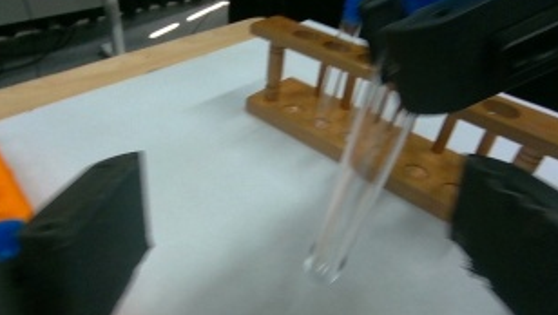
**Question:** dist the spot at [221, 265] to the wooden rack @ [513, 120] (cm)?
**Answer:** About 19.6 cm

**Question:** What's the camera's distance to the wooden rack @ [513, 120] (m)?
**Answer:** About 0.241 m

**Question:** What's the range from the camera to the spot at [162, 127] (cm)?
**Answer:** About 34.4 cm

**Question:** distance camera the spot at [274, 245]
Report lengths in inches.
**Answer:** About 10.0 in

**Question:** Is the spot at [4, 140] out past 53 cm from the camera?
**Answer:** No

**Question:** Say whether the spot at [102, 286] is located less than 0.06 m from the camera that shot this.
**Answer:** No

